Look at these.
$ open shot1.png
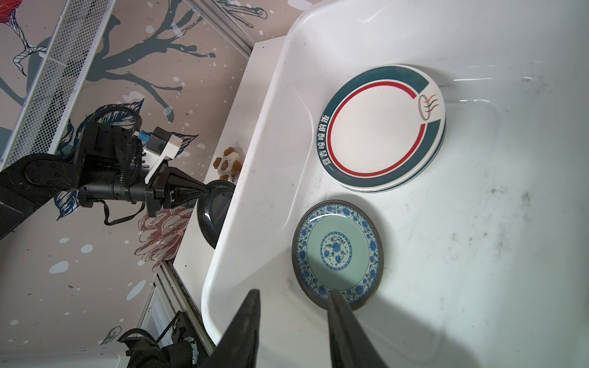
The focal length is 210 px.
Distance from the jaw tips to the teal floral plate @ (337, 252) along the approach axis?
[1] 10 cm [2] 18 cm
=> 2
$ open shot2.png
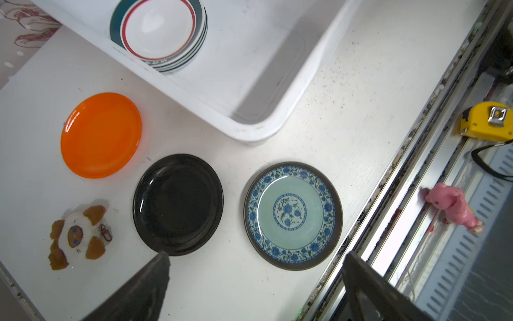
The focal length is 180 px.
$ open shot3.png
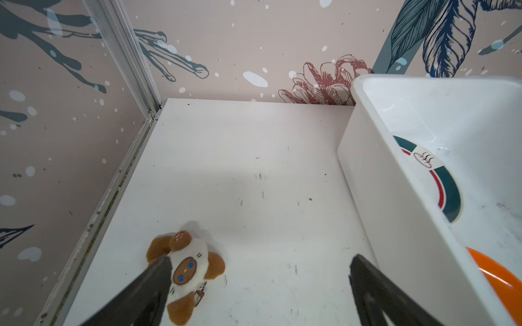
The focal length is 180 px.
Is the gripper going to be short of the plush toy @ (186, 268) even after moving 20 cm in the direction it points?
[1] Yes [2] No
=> 2
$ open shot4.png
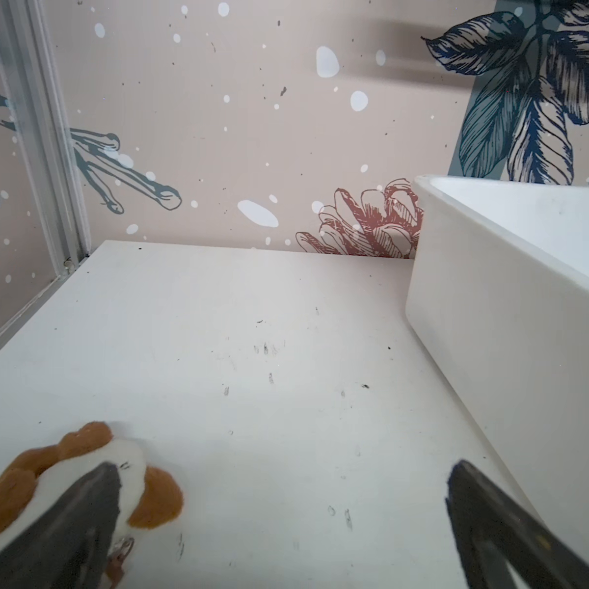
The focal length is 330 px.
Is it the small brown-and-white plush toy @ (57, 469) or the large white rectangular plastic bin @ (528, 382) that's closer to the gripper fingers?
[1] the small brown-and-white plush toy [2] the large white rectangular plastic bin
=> 1
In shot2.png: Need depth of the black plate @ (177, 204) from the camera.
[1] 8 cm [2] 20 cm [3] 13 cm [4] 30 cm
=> 4
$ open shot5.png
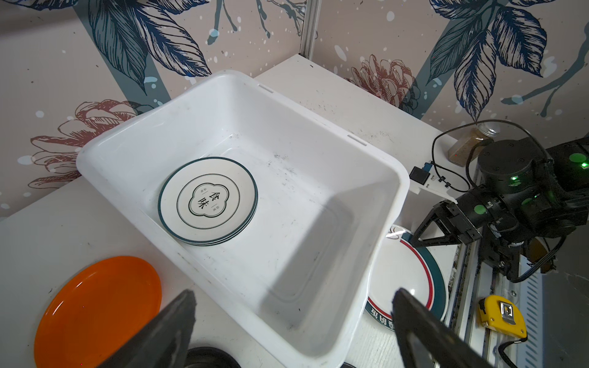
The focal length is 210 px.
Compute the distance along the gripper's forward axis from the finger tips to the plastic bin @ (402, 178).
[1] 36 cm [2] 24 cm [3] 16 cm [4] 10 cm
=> 2
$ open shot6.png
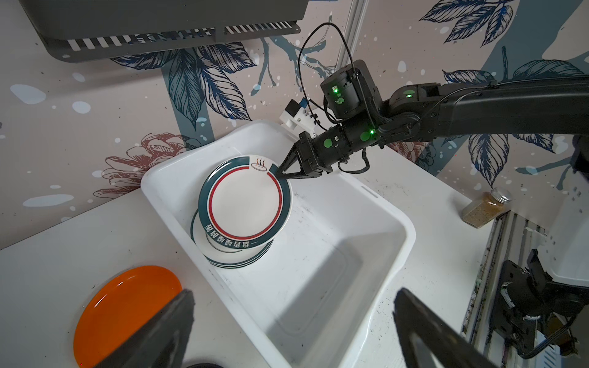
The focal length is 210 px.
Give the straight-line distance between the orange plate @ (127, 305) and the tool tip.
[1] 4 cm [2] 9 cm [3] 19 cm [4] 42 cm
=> 4
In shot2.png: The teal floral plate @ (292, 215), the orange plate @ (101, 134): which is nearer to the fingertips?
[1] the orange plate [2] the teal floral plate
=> 2
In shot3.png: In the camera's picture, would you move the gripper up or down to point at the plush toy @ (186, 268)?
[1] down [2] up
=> 1
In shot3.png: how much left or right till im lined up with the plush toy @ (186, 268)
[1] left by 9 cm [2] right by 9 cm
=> 1
